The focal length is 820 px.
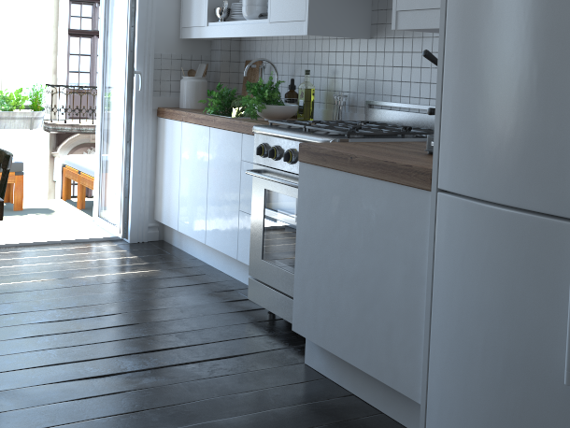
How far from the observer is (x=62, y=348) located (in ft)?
11.2

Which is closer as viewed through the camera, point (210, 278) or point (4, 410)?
point (4, 410)

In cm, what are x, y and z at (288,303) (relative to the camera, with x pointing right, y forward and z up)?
(1, 368, -38)

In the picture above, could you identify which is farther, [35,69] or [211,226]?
[35,69]

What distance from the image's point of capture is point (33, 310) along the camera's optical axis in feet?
12.7

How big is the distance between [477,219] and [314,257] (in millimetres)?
924

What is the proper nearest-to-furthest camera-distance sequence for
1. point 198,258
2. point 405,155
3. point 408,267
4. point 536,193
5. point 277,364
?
point 536,193 → point 408,267 → point 405,155 → point 277,364 → point 198,258

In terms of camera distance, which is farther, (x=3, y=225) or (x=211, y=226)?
(x=3, y=225)

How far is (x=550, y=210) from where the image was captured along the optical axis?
6.94 ft

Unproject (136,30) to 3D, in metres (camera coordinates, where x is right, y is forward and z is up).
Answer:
(-0.94, 5.11, 1.16)

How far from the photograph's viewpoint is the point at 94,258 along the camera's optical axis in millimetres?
4910

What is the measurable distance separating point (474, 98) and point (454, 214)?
0.35 metres

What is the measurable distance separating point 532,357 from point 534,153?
20.7 inches

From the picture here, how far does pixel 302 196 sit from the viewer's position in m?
3.19

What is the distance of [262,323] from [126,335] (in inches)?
24.4

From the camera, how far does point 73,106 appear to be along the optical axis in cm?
1275

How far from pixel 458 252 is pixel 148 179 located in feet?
10.6

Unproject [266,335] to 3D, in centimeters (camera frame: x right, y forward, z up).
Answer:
(-8, 368, -52)

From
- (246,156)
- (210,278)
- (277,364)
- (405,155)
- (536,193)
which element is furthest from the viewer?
(210,278)

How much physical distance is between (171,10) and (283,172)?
2068 millimetres

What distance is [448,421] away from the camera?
99.0 inches

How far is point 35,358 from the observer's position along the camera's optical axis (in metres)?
3.28

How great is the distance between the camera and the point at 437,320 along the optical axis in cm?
254
